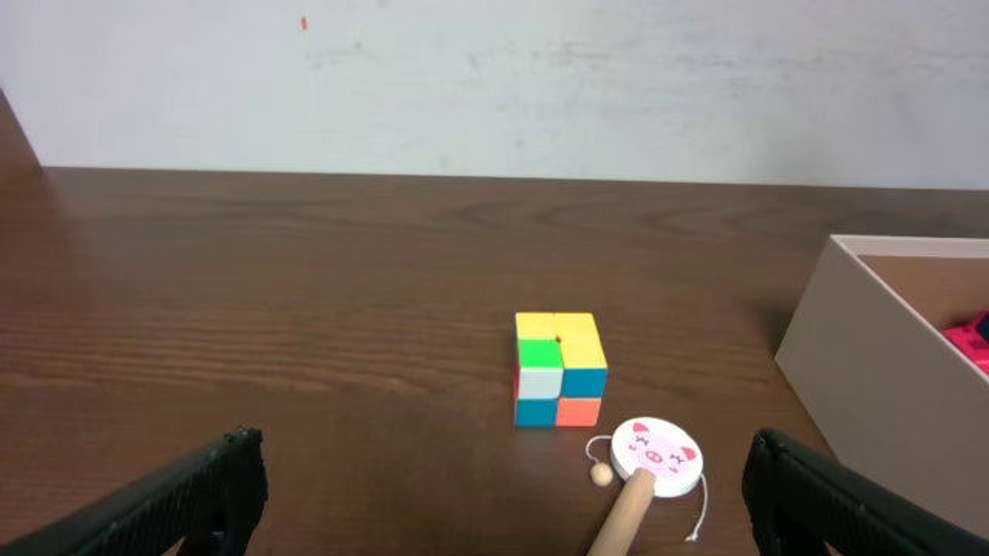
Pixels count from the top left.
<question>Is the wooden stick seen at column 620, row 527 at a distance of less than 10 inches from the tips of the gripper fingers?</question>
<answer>Yes</answer>
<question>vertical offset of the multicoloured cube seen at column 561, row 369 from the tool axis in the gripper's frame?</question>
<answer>3.8 inches down</answer>
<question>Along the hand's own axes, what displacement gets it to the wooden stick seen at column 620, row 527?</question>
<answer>2.3 inches right / 5.6 inches down / 3.7 inches forward</answer>
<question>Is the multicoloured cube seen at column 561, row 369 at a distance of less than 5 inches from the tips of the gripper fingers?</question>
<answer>No</answer>
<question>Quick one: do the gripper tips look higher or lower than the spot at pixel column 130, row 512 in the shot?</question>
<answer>Higher</answer>
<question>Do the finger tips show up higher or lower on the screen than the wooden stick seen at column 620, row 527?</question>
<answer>Higher</answer>
